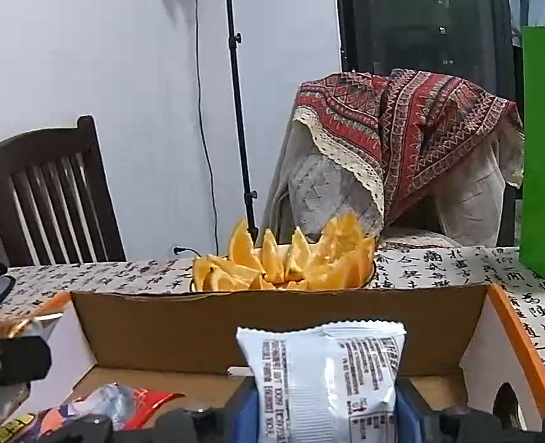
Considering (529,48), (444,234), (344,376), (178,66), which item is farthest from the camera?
(178,66)

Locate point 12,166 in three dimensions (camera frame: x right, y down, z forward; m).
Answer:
(-0.519, -0.121, 0.846)

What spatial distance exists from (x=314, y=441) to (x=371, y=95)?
1063 millimetres

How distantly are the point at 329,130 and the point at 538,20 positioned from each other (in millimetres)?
1700

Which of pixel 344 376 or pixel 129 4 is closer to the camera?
pixel 344 376

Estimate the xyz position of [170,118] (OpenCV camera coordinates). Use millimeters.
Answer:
(-372, -377, 1678)

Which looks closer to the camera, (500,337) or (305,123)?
(500,337)

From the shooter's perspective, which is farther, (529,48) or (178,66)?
(178,66)

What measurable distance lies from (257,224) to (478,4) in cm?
126.9

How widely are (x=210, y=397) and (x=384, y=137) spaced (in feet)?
2.682

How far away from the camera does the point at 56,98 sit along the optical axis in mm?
1053

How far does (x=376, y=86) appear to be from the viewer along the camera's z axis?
1.118 meters

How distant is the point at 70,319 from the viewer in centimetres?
35.6

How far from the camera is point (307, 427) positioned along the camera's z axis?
121mm

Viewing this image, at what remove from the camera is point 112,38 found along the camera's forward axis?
1.297 meters

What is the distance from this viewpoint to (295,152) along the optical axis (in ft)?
3.762

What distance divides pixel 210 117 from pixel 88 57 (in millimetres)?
608

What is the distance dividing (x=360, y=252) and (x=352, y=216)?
0.226 ft

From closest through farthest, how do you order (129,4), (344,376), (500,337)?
1. (344,376)
2. (500,337)
3. (129,4)

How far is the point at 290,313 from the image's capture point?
32.0 centimetres

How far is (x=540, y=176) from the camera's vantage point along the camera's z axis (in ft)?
1.430

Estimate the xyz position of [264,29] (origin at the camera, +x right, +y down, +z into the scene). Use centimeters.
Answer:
(-4.4, -70.6, 165.5)

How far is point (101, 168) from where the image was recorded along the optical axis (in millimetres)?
1154
